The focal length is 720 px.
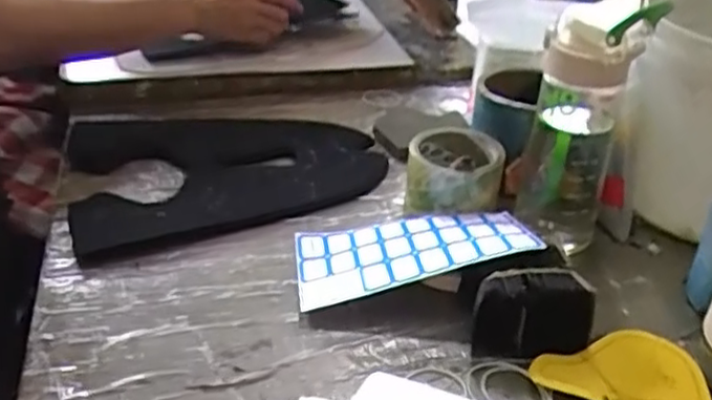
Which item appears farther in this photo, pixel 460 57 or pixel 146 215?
pixel 460 57

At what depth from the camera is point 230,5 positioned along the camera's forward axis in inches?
36.09

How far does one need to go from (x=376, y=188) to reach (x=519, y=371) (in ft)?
0.87

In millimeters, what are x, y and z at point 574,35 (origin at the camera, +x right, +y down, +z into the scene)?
(172, -130, 566)

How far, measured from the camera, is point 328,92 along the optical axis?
0.92 meters

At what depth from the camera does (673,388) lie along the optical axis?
0.51m

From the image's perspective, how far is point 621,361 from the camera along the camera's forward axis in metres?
0.53

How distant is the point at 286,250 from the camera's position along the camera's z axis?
2.116ft

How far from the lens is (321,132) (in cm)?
81.3

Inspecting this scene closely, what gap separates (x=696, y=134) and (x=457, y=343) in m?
0.29

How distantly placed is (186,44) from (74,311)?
19.13 inches

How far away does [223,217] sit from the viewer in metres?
0.67

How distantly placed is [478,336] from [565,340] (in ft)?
0.21

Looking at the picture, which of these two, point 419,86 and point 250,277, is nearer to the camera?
point 250,277

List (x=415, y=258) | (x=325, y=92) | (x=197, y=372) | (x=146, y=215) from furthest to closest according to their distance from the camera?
(x=325, y=92) > (x=146, y=215) > (x=415, y=258) > (x=197, y=372)

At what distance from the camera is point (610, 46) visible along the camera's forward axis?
53.8cm

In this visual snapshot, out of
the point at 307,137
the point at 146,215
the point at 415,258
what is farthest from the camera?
the point at 307,137

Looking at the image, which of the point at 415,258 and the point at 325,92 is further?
the point at 325,92

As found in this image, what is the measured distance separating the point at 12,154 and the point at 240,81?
283 mm

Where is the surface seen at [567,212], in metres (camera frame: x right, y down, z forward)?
(0.184, 0.011, 0.625)

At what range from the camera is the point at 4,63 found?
84.8cm

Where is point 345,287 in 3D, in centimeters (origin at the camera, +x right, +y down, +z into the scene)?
(-0.8, 7.0, 58.4)

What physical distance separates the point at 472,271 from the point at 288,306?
0.490 feet
